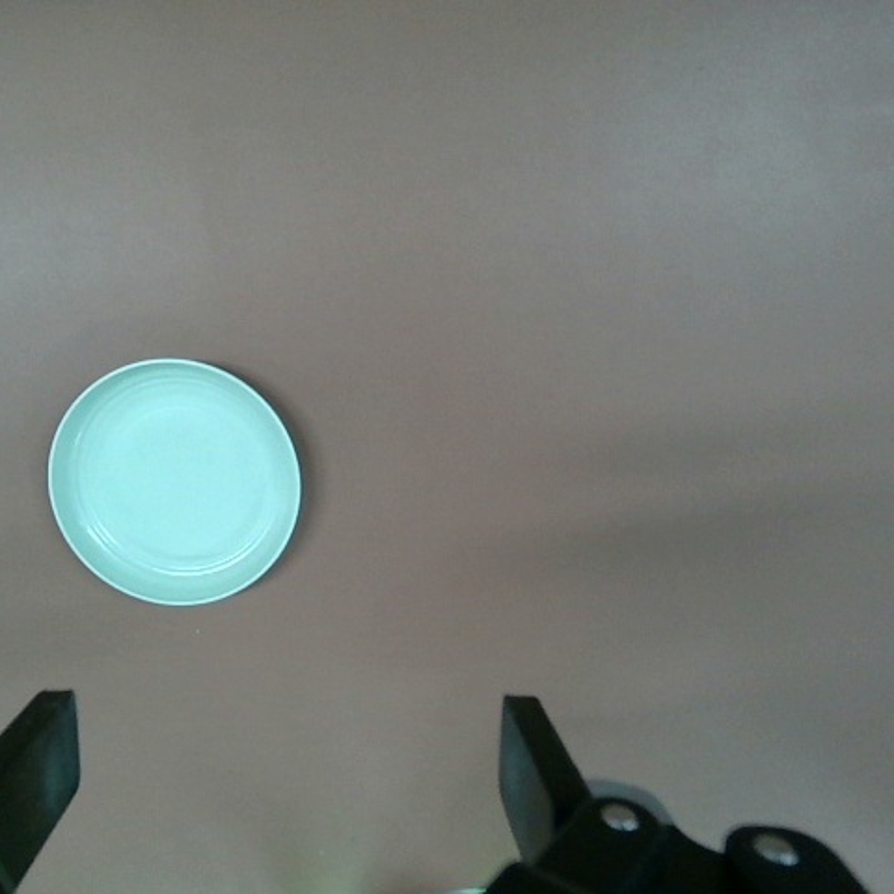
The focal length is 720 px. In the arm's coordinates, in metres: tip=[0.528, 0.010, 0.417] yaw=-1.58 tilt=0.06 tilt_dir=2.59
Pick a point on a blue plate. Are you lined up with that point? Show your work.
Blue plate: pixel (176, 475)
Going straight down, the gripper lands at: (341, 436)
Offset right in the picture ≈ -0.134 m
Offset up in the picture ≈ -0.030 m
Picture right, in the arm's axes = (cos(yaw), sin(yaw)) = (cos(-1.58), sin(-1.58)) = (-0.009, -1.000)
Picture up, in the arm's axes = (-sin(yaw), cos(yaw)) = (1.000, -0.009)
Move = offset right · picture right + offset up · picture up = -0.134 · (-0.009, -1.000) + (-0.030) · (1.000, -0.009) = (-0.029, 0.134) m
New position = tip + move = (0.528, 0.010) + (-0.029, 0.134) = (0.499, 0.144) m
Length of the move = √((-0.029)² + 0.134²) = 0.137 m
Lined up (within 0.02 m)? 0.137 ≥ 0.02, so no
